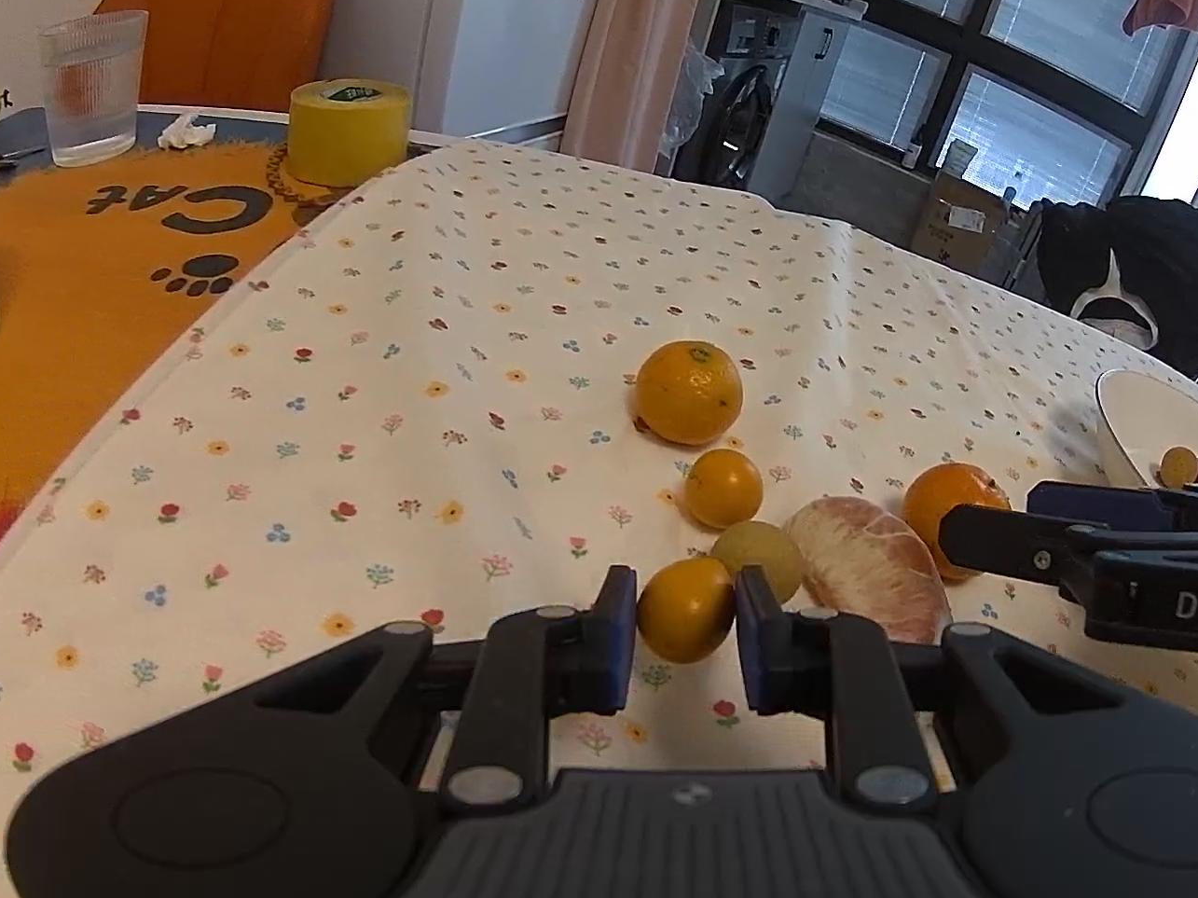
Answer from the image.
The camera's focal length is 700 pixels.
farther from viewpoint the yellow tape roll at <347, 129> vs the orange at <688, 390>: The yellow tape roll.
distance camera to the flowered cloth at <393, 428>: 21.5 cm.
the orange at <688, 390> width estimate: 3.8 cm.
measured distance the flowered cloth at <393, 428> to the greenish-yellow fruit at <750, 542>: 12.1 cm.
